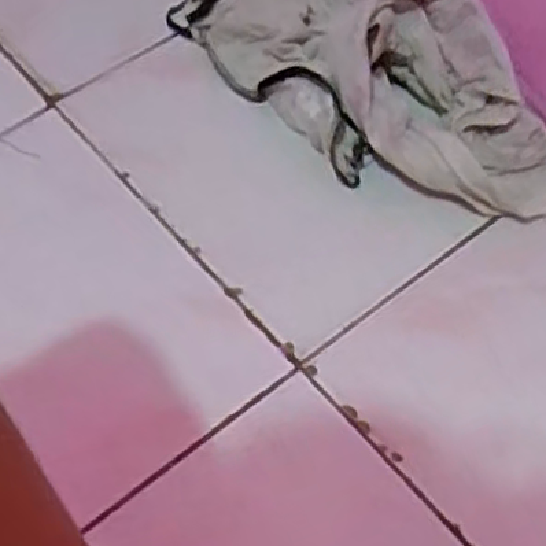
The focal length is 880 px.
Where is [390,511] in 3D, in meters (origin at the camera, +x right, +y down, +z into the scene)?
(0.070, 0.143, 0.520)

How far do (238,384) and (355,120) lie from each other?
8.27 inches

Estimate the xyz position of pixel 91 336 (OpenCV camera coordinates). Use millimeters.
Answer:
(-115, 41, 569)

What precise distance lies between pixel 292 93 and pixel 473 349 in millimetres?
228

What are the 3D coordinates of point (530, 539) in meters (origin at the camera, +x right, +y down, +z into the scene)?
(0.152, 0.157, 0.504)

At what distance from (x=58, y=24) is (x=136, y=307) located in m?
0.523

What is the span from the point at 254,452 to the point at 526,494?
0.549 ft

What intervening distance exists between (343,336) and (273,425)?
0.076m

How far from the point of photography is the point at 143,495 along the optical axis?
52.8cm

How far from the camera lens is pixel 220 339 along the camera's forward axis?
59.4 centimetres

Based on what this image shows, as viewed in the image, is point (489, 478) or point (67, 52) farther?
point (67, 52)

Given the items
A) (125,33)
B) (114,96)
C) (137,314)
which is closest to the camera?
(137,314)

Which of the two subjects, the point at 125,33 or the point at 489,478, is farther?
the point at 125,33

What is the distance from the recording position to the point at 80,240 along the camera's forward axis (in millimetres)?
660

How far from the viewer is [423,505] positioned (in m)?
0.517

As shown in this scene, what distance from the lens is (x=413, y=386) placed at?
581mm

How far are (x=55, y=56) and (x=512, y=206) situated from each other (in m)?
0.652

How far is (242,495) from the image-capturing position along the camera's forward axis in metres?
0.532

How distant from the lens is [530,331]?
1.961 feet

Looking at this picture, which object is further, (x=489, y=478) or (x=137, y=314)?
(x=137, y=314)

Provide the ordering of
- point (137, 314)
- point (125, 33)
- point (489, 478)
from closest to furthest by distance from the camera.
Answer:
1. point (489, 478)
2. point (137, 314)
3. point (125, 33)

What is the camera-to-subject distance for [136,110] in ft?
2.311

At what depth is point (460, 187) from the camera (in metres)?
0.616
